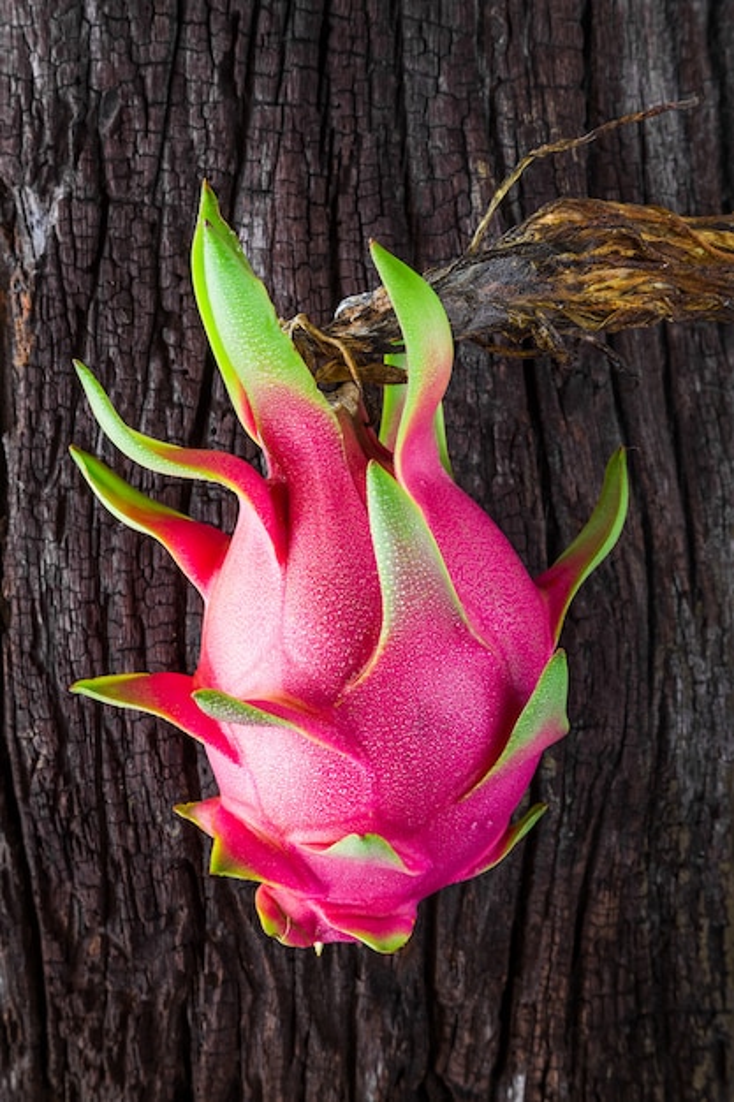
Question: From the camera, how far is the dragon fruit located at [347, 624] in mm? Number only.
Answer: 329

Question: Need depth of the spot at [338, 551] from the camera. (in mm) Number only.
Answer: 335

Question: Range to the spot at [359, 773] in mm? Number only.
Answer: 327

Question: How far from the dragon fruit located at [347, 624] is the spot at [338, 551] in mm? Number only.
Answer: 16

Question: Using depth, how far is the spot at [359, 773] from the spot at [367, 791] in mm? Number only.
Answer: 4

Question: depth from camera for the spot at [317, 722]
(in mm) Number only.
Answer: 322

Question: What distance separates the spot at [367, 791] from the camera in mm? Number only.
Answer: 328

